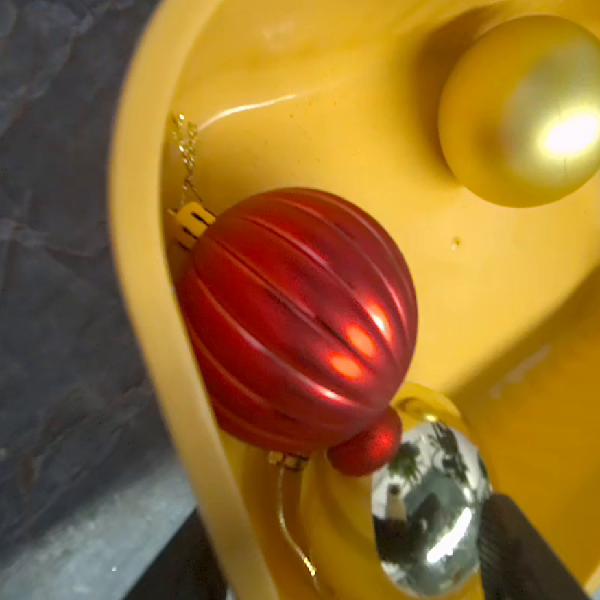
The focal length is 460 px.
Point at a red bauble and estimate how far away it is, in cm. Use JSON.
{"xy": [295, 281], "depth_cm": 8.5}
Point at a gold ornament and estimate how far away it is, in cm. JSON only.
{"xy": [533, 90], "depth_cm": 13.4}
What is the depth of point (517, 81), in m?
0.13
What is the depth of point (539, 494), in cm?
15.4
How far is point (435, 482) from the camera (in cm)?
10.2
